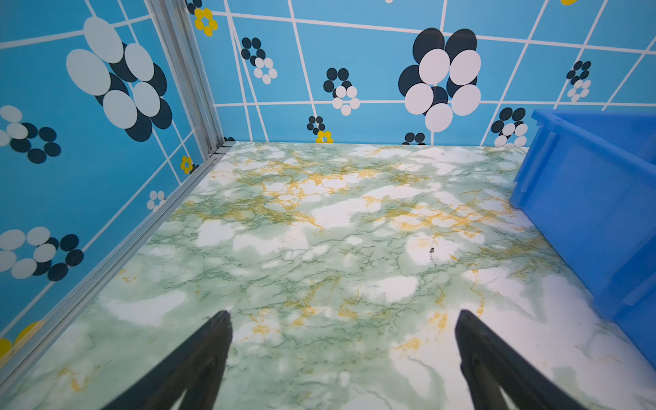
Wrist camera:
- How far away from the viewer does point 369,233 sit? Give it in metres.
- 0.273 m
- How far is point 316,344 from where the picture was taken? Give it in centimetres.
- 18.3 cm
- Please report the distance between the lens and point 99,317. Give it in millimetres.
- 202 mm
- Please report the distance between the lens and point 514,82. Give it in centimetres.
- 43.7 cm
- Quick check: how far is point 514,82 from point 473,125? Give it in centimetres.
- 9.5 cm
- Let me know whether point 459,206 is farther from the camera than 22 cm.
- yes
